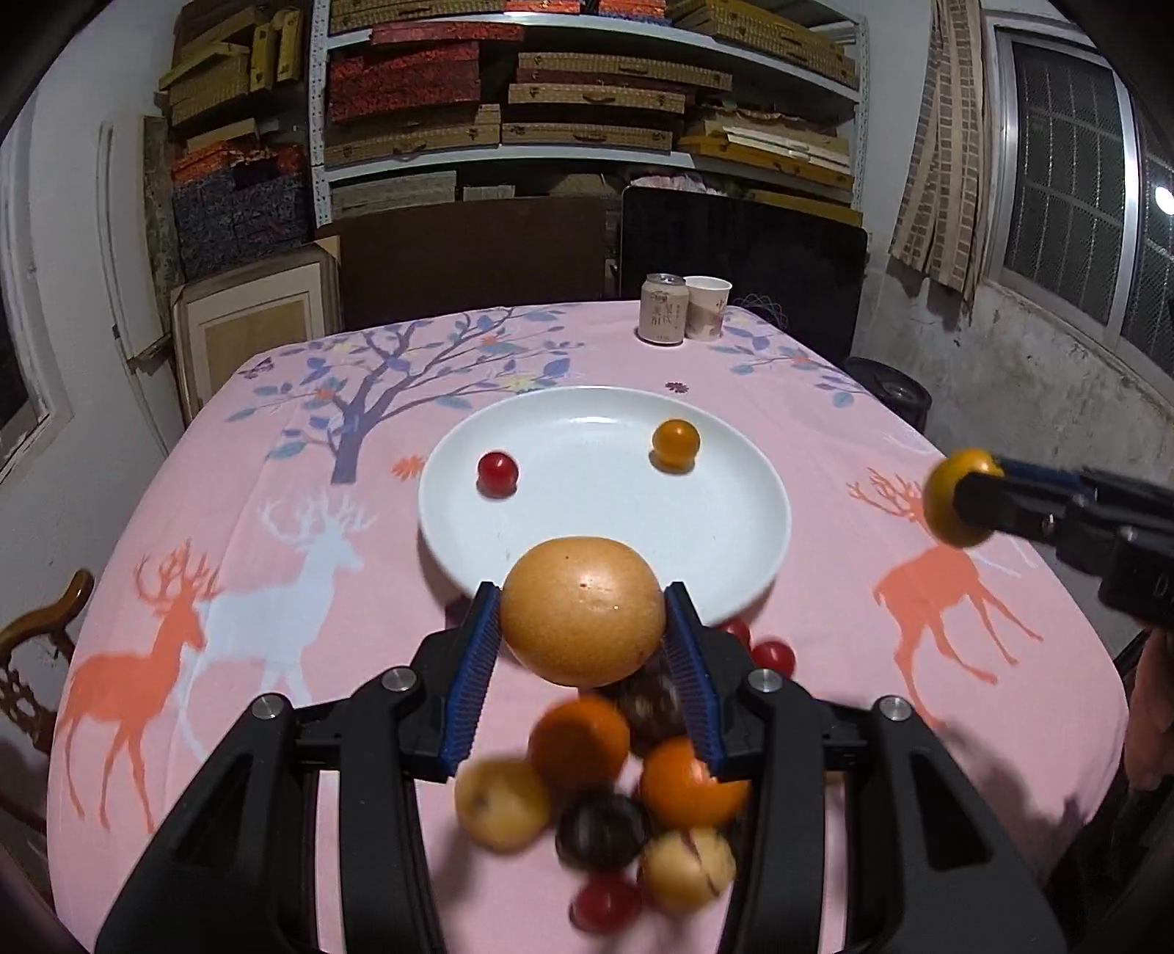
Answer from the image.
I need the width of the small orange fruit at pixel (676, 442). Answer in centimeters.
That'd be about 3.7 centimeters.

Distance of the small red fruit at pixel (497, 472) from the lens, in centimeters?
Approximately 31.6 centimeters.

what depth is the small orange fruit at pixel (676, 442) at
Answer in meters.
It's roughly 0.346 meters from the lens.

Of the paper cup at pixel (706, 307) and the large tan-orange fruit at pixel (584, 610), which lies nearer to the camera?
Pretty sure it's the large tan-orange fruit.

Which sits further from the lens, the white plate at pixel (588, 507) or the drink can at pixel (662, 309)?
My answer is the drink can.

